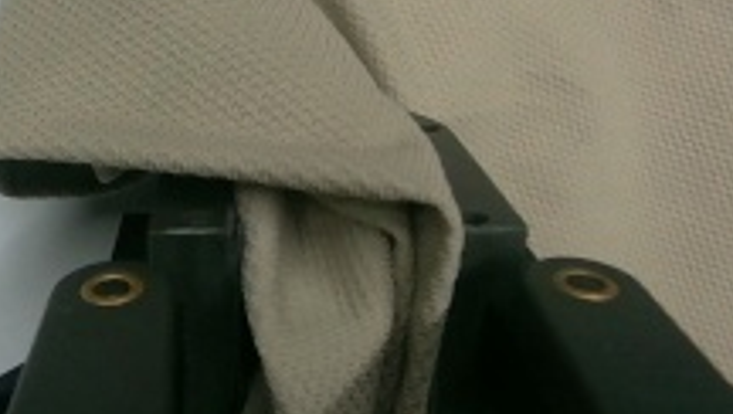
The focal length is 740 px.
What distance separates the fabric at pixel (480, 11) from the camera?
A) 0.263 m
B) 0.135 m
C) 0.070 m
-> B) 0.135 m
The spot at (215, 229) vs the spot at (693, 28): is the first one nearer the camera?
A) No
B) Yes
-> B) Yes
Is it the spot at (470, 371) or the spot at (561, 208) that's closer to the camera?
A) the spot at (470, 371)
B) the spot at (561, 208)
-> A) the spot at (470, 371)
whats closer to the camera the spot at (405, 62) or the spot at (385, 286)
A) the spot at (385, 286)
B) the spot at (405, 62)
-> A) the spot at (385, 286)
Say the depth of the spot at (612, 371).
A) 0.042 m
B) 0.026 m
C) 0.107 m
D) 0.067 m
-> D) 0.067 m
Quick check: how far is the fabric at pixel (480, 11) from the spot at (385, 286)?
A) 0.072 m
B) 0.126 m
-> A) 0.072 m
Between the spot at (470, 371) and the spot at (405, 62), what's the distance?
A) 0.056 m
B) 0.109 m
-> A) 0.056 m
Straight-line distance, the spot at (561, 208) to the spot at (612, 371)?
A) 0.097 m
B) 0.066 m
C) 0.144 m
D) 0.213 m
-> B) 0.066 m
